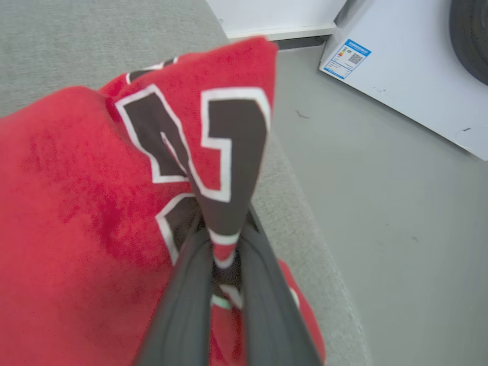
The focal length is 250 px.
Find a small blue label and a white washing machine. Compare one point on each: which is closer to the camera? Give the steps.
Small blue label: pixel (352, 54), depth ≈ 69.1 cm
White washing machine: pixel (446, 57), depth ≈ 59.3 cm
Compare the depths: 59.3 < 69.1
Closer to the camera: white washing machine
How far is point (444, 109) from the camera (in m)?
0.738
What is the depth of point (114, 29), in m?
0.202
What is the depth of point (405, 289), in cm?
62.6
